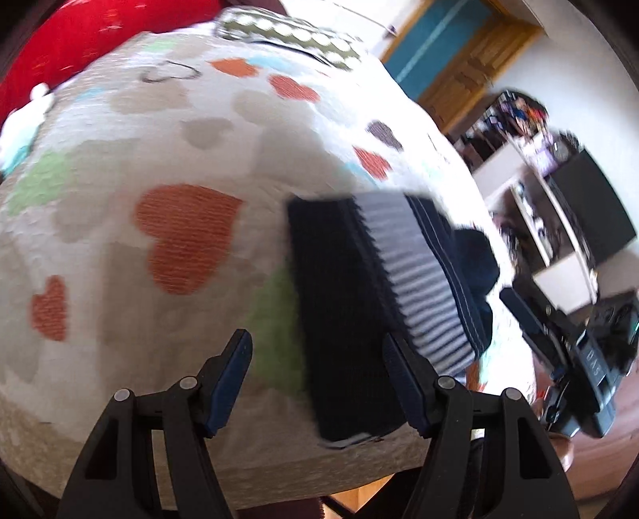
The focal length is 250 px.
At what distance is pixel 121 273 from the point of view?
123mm

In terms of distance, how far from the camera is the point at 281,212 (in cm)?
19.5

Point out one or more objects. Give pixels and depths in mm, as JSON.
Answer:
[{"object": "quilt", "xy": [120, 160], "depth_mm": 151}]

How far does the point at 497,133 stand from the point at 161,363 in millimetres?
2372

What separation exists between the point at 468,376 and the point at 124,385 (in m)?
0.302

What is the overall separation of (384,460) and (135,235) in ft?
0.894

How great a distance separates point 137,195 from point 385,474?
12.48 inches

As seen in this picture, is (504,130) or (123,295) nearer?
(123,295)

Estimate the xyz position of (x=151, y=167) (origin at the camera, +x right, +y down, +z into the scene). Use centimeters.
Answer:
(-14.3, -8.6, 16.2)

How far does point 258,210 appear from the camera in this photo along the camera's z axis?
187 millimetres

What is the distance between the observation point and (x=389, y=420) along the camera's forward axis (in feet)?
0.392

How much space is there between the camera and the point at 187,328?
0.132m

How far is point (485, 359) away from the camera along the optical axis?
234mm

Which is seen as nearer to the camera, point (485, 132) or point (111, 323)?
point (111, 323)

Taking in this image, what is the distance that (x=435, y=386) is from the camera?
7.1 centimetres

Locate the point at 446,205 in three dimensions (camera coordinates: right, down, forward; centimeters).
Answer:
(19.2, -9.3, 32.4)

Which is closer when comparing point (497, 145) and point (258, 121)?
point (258, 121)

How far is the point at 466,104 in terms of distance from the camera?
5.543 ft
